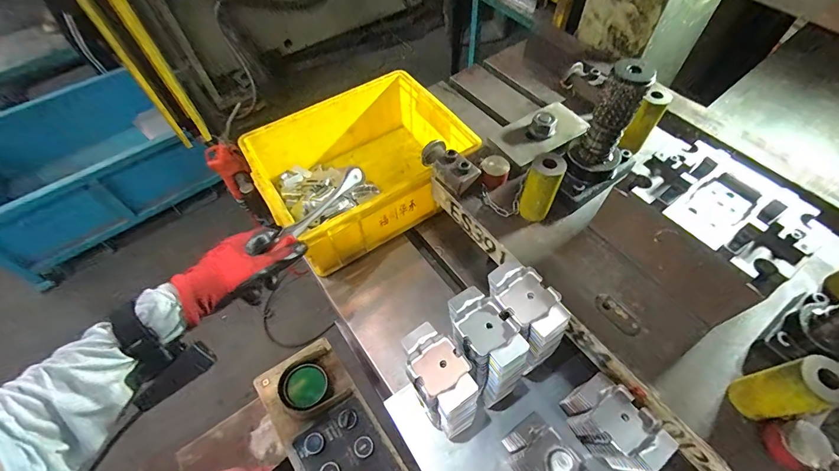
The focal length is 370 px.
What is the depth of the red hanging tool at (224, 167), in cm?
75.0
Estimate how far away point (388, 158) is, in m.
0.606
